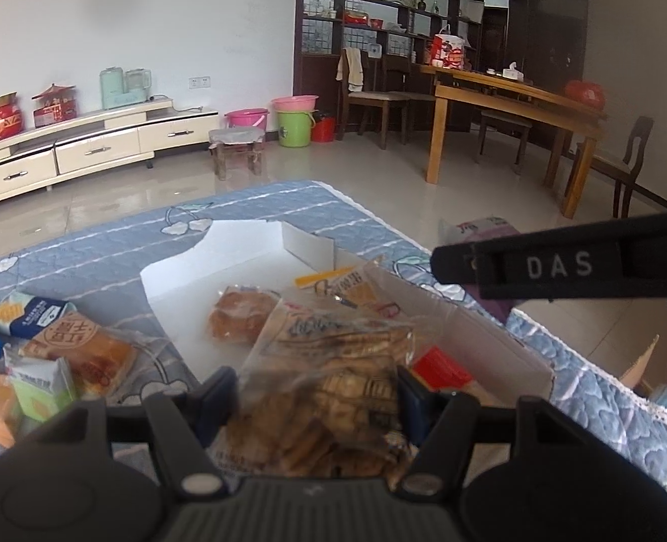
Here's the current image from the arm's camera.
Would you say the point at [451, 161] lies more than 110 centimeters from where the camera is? Yes.
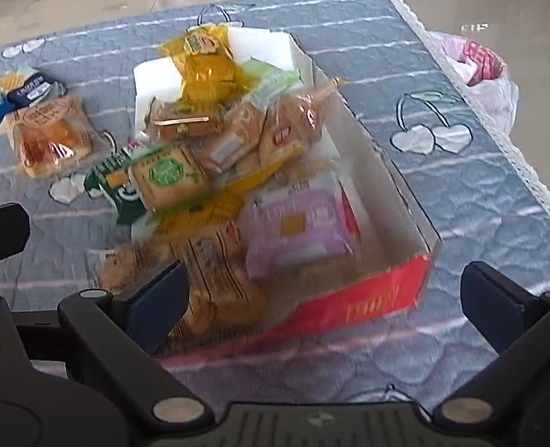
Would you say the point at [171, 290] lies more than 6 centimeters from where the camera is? Yes.
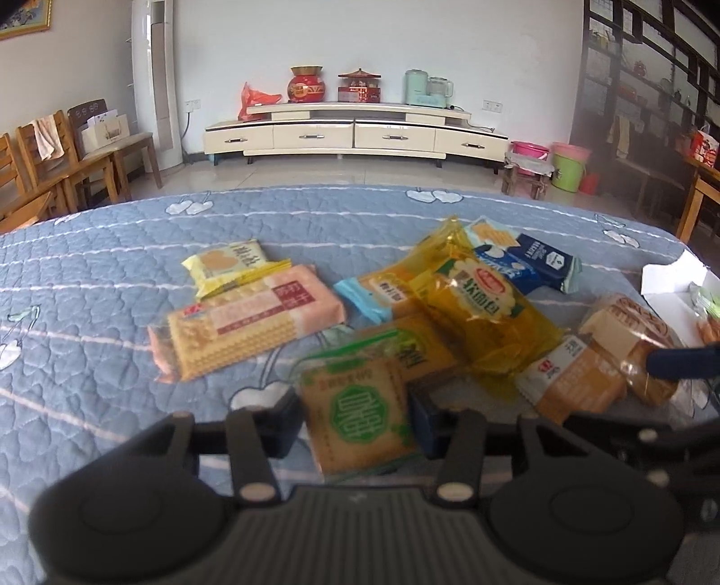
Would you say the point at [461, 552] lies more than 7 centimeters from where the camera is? No.
